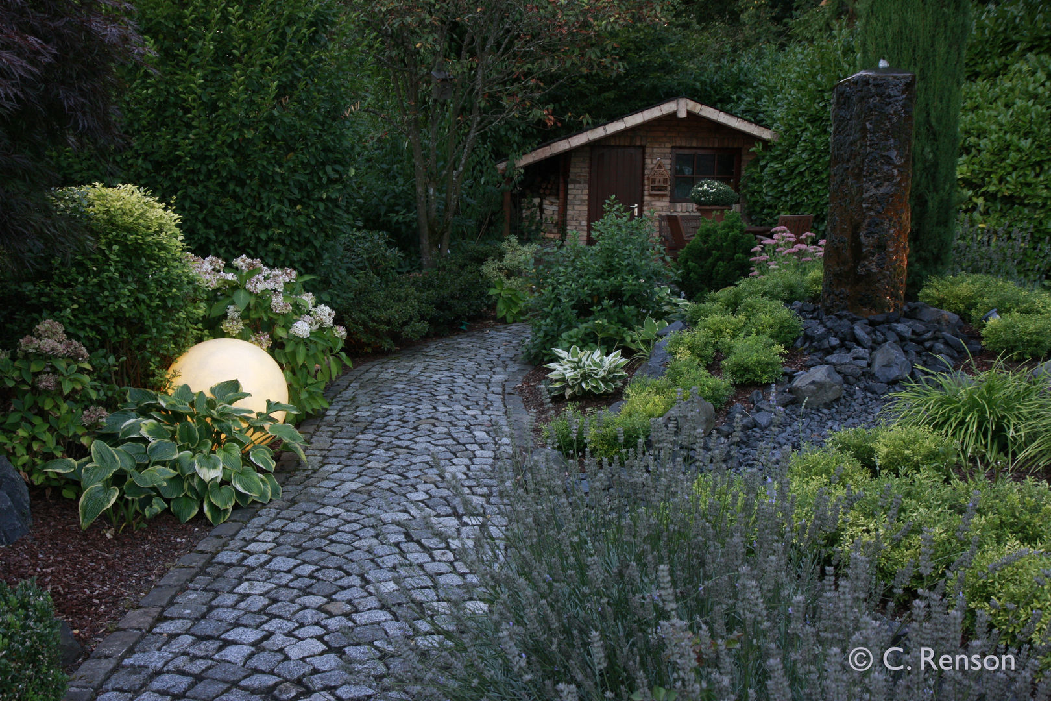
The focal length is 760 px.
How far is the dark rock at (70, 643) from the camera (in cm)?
301.8
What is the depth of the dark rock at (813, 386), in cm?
517.2
